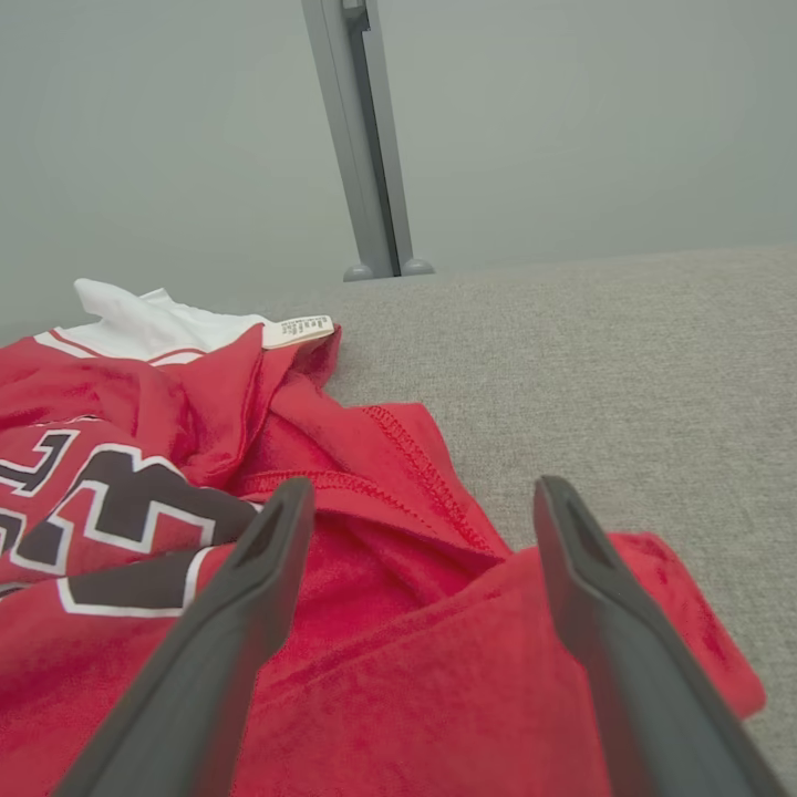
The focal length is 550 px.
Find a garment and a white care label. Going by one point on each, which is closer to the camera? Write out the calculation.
Garment: pixel (62, 446), depth ≈ 18.9 cm
White care label: pixel (283, 333), depth ≈ 23.6 cm
Comparison: 18.9 < 23.6
Closer: garment
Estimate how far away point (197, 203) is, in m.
0.637
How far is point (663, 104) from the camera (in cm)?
53.4
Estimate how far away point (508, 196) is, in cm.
61.1
